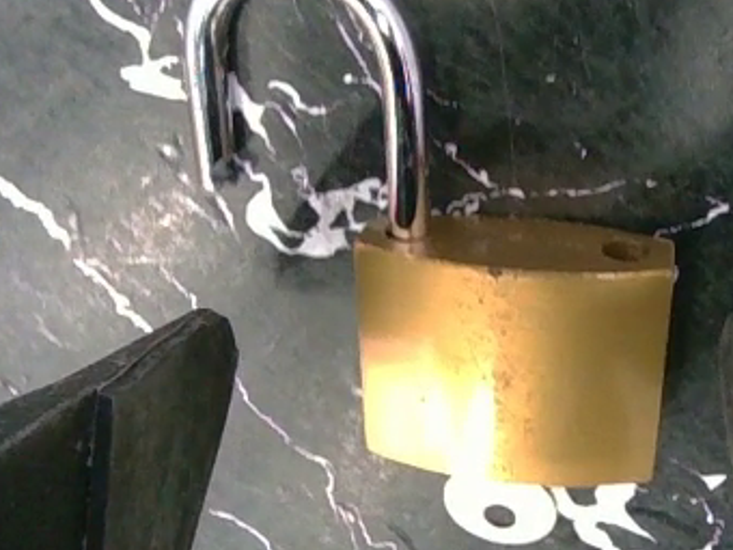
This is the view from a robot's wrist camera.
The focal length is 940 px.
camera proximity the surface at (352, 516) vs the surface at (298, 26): surface at (298, 26)
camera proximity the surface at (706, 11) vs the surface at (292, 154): surface at (706, 11)
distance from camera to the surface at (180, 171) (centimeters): 16
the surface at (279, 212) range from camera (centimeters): 16
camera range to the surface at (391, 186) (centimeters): 14
